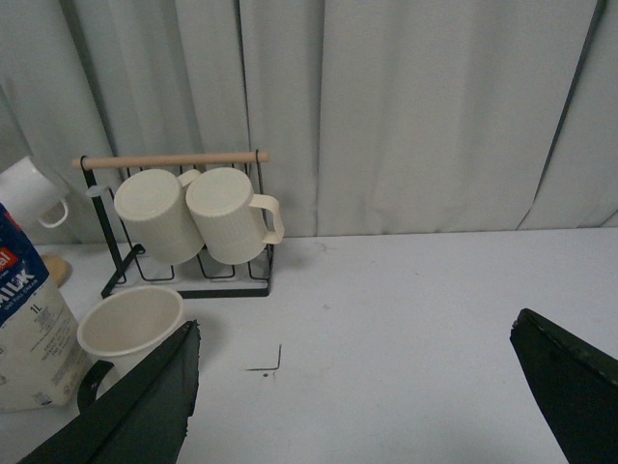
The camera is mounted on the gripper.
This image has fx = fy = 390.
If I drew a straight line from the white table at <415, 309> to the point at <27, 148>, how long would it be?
About 57.8 centimeters apart.
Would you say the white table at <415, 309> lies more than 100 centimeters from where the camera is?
No
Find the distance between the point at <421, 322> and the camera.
Looks like 47.3 centimeters.
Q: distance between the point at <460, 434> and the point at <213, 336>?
It comes to 28.1 centimeters.
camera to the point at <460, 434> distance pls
Its depth is about 34.5 centimeters.
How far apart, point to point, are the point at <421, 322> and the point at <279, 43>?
38.0 centimeters or so.
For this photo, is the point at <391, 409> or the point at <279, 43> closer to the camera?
The point at <391, 409> is in front.
